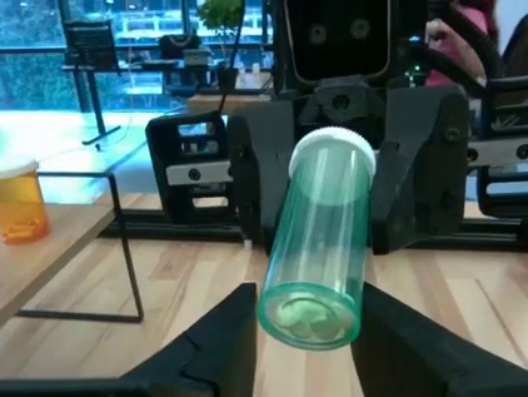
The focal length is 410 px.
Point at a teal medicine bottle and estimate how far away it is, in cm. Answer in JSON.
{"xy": [310, 299], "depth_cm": 8.8}
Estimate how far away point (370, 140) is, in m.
0.176
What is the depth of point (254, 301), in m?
0.092
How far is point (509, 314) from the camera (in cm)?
46.9
